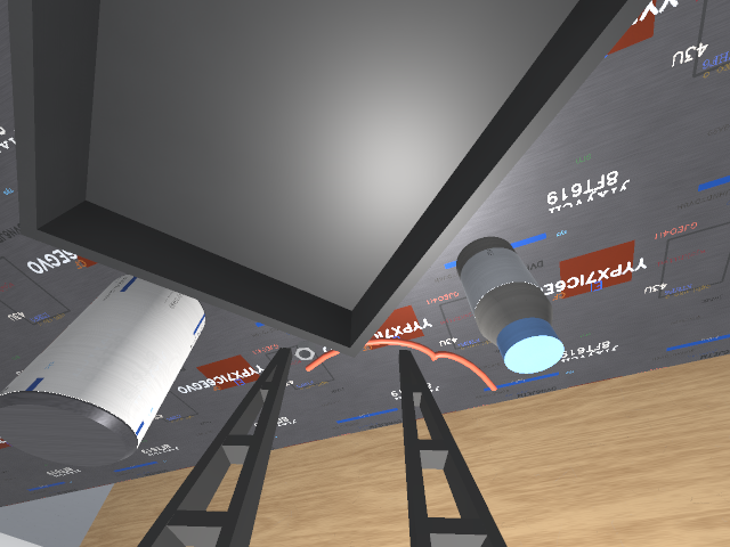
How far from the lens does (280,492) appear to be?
0.556 metres

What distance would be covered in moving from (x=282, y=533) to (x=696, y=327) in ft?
1.914

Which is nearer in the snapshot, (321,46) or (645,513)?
(321,46)

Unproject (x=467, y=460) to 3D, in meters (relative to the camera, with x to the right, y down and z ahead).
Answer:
(0.149, 0.275, 0.486)

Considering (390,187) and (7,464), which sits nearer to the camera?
(390,187)

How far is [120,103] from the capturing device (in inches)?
7.14

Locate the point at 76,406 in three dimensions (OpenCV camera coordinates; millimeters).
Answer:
(-147, 68, 169)

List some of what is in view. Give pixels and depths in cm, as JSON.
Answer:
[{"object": "bottle", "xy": [509, 304], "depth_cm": 18.2}, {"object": "nut", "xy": [307, 352], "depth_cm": 30.2}, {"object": "tray", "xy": [285, 138], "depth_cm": 19.2}, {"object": "can", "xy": [103, 376], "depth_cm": 18.3}]

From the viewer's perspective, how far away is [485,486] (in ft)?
1.488

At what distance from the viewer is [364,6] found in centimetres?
15.7

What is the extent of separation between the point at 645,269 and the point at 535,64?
7.14 inches

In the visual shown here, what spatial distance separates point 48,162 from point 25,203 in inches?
1.03

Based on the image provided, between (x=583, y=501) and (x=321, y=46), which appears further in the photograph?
(x=583, y=501)

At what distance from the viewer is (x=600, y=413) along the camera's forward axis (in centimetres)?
46.8

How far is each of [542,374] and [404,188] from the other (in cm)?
24.1

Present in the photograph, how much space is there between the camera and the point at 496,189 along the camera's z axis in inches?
8.39

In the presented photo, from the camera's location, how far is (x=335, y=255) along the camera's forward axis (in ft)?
0.786

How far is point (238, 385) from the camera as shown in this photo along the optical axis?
0.336m
